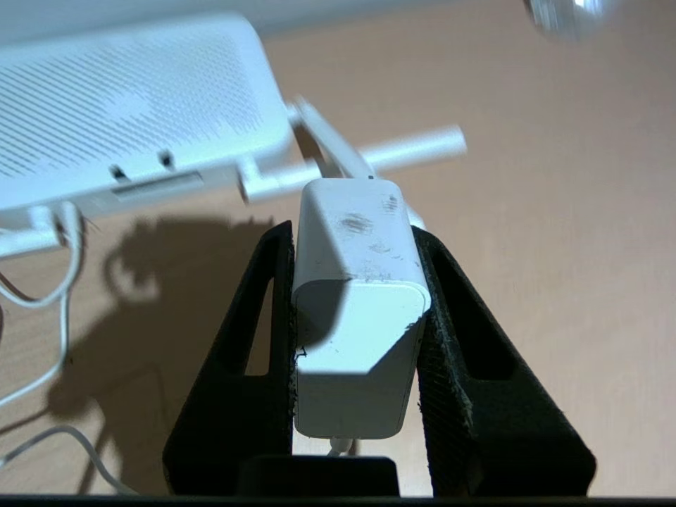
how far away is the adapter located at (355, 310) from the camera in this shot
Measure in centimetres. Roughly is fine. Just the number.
10
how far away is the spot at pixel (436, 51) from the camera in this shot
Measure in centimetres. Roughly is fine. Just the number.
38
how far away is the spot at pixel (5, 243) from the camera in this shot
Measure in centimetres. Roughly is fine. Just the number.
27
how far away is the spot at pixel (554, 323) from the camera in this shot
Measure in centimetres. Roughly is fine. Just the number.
32
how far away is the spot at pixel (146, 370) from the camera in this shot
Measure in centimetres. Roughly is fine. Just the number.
27
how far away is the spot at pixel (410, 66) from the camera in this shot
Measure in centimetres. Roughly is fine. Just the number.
37
